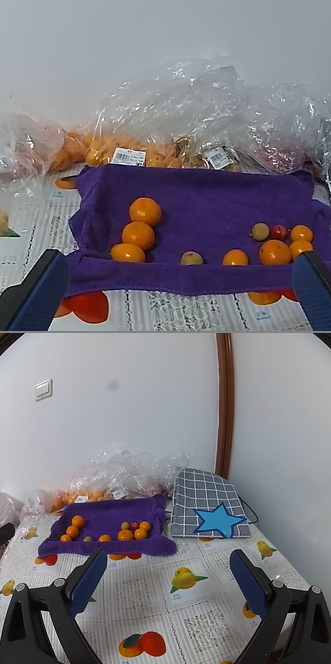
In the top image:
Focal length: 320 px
Query: Could you tell me how far apart the purple towel at pixel (213, 196) and the spot at (150, 108) really are? Reply in plain English.
Result: The actual distance between the purple towel at pixel (213, 196) and the spot at (150, 108) is close to 20.5 centimeters.
Query: Could you tell me how far apart the spot at (72, 267) and the spot at (133, 326) really are? Reply in plain English.
Result: The actual distance between the spot at (72, 267) and the spot at (133, 326) is close to 9.0 centimeters.
Query: Could you tell me how far apart the spot at (145, 153) and the spot at (239, 56) really are? Reply in plain English.
Result: The actual distance between the spot at (145, 153) and the spot at (239, 56) is close to 27.4 centimeters.
Query: Could you tell me how far apart the spot at (204, 273) and the spot at (219, 138) really are? Reply in plain English.
Result: The actual distance between the spot at (204, 273) and the spot at (219, 138) is close to 29.6 centimeters.
Query: Say the depth of the spot at (145, 153). Reply in plain English.
Result: The spot at (145, 153) lies at roughly 55.9 centimeters from the camera.
Query: closer to camera: the purple towel at pixel (213, 196) or the spot at (239, 56)? Reply in plain English.
Result: Between the purple towel at pixel (213, 196) and the spot at (239, 56), the one that comes first in depth is the purple towel at pixel (213, 196).
